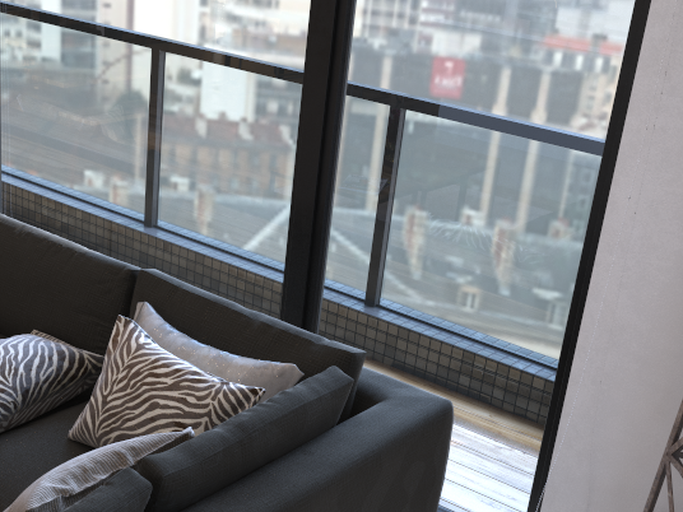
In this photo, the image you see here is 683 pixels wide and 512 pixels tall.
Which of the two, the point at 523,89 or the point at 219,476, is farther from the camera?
the point at 523,89

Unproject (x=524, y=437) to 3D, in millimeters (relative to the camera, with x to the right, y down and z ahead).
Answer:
(525, 523, 3253)

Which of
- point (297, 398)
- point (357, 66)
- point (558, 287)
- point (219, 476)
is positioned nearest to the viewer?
point (219, 476)

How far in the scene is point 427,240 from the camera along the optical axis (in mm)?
3306

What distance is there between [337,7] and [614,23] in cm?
81

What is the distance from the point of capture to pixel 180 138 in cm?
379

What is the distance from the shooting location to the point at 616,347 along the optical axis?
2.94 metres

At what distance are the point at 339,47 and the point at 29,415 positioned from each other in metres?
1.37

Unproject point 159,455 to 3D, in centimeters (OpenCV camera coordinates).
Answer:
(-37, 41, 229)

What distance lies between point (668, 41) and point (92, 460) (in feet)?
5.32

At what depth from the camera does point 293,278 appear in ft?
11.8

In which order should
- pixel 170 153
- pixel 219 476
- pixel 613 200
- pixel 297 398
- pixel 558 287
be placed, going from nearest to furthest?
pixel 219 476 → pixel 297 398 → pixel 613 200 → pixel 558 287 → pixel 170 153

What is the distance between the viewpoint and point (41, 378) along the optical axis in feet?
9.96

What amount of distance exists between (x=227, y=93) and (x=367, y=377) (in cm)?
112

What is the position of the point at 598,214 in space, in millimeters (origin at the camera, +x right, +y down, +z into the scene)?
(654, -103, 2954)

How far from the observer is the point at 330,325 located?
11.7ft

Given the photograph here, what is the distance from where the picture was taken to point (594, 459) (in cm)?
304

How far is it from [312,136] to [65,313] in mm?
915

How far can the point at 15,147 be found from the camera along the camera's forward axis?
429 cm

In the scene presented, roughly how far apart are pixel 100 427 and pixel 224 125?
1229 millimetres

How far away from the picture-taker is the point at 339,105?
3.38 m

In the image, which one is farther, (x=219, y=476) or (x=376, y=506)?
(x=376, y=506)

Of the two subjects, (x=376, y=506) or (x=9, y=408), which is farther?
(x=9, y=408)
